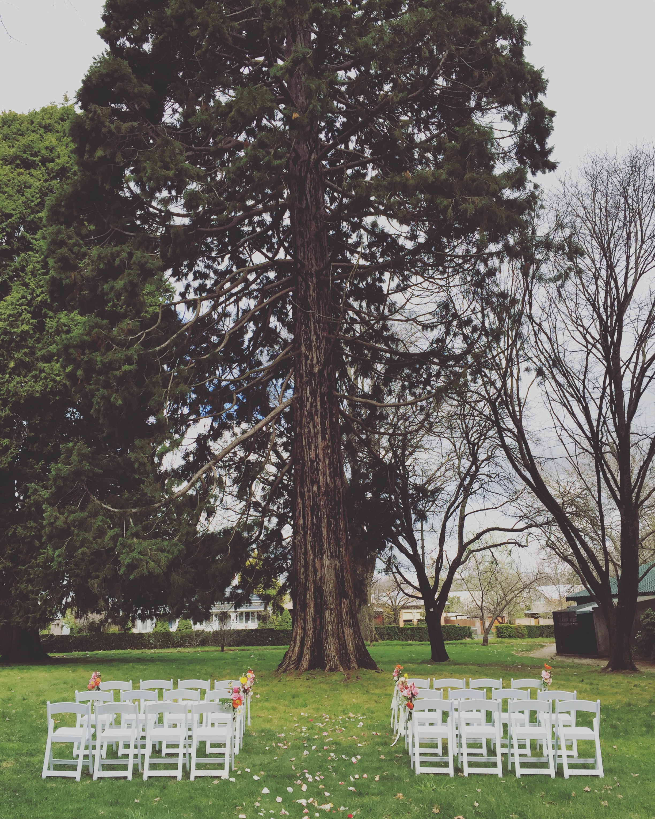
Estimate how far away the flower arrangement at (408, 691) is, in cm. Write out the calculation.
Opposite edges: (402, 676), (410, 710)
Actual span ~ 34.6 cm
Apparent span = sqrt((410 - 402)**2 + (710 - 676)**2) = 35 px
Focal length ~ 650 px
Distance = focal length * actual span / apparent span = 650 * 34.6 / 35 = 642.6 cm
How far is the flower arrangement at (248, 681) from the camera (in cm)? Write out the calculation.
Opposite edges: (251, 669), (243, 698)
Actual span ~ 33.3 cm
Apparent span = sqrt((251 - 243)**2 + (698 - 669)**2) = 30 px
Distance = focal length * actual span / apparent span = 650 * 33.3 / 30 = 721.5 cm
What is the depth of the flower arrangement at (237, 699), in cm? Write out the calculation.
Opposite edges: (237, 687), (237, 709)
Actual span ~ 21.9 cm
Apparent span = 709 - 687 = 22 px
Distance = focal length * actual span / apparent span = 650 * 21.9 / 22 = 647.0 cm
